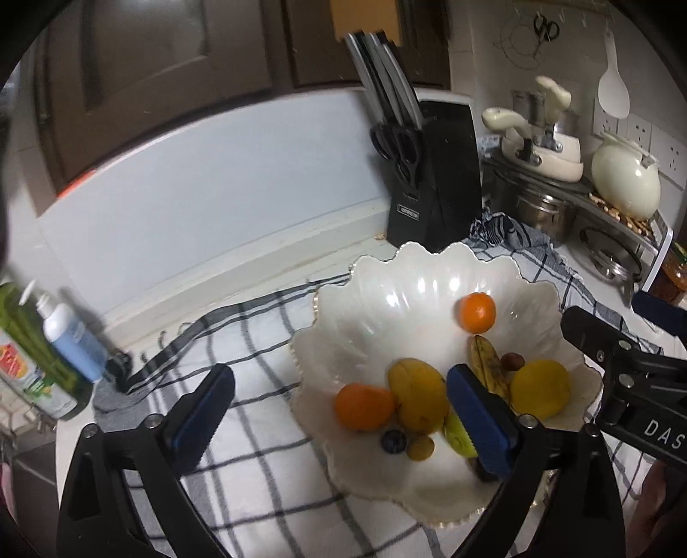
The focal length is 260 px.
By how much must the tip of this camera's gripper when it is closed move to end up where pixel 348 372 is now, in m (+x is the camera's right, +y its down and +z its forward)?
(0.007, 0.042, 0.111)

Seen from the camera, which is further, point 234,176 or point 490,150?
point 490,150

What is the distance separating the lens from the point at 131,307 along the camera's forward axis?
306 millimetres

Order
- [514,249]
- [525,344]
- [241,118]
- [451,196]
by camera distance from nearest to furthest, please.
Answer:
1. [525,344]
2. [241,118]
3. [451,196]
4. [514,249]

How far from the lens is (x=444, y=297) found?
294mm

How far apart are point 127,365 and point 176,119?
1.121 ft

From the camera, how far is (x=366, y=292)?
0.286 m

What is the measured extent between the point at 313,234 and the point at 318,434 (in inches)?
11.75

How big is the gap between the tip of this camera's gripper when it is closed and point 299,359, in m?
0.087

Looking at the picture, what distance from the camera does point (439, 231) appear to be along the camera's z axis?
36.3cm

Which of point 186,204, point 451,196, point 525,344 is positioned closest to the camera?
point 525,344

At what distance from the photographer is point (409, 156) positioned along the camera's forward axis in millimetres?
293

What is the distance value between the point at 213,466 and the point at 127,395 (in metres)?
0.155

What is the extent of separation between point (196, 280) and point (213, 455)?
239mm

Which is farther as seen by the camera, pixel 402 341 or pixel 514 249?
pixel 514 249

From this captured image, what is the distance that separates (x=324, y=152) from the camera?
339 millimetres

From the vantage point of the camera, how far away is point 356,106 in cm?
31.3

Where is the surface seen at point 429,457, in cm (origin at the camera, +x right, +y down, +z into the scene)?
(7.4, 13.9, 18.1)

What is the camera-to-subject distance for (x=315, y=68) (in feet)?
0.988

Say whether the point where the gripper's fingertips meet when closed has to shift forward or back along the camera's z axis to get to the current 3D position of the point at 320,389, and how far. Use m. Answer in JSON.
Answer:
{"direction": "forward", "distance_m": 0.076}

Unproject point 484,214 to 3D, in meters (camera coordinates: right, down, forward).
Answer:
(0.255, -0.137, 0.407)

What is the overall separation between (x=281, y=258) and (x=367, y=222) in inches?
6.07

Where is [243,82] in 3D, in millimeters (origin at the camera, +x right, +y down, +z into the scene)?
(-123, -265, 239)

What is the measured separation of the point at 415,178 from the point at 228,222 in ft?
0.850

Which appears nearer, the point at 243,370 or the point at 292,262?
the point at 243,370

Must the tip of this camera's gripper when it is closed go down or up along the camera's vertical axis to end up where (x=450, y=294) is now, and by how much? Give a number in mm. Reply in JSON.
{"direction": "up", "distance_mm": 31}

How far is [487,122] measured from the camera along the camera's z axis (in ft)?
0.790
